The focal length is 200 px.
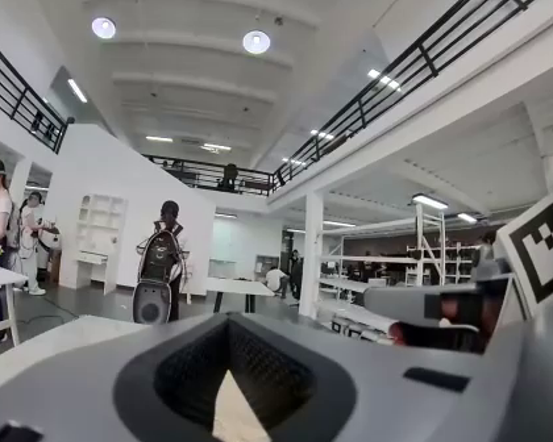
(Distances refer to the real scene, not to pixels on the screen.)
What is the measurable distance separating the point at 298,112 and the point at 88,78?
5.829m

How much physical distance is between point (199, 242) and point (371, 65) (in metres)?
5.997

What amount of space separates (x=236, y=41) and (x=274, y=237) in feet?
19.548

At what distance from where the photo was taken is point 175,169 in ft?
17.546

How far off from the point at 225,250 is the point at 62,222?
14.873 ft

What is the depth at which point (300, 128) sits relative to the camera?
22.992ft

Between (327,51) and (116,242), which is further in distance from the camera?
(327,51)

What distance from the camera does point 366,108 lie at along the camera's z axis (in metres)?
3.055

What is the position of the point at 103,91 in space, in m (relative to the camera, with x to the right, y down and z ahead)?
(-4.895, -3.992, 3.777)

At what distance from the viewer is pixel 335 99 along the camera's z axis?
558.9 cm

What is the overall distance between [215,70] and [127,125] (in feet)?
13.601

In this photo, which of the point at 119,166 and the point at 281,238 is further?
the point at 281,238

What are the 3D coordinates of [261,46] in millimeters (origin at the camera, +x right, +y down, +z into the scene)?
(-102, -3302, 3062)

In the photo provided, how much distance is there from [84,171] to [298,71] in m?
5.890

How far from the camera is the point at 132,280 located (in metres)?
3.124

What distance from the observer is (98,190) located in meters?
2.932

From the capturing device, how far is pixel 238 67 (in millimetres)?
4747

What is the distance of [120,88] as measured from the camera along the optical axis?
439.8 cm

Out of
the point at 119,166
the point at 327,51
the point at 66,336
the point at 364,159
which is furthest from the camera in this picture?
the point at 327,51

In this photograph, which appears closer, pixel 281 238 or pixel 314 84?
pixel 314 84

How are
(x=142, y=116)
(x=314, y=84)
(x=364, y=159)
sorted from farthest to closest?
(x=142, y=116), (x=314, y=84), (x=364, y=159)

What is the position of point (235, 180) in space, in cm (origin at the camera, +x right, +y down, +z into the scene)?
(-128.6, -128.8, 613.1)

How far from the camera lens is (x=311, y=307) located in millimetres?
3454
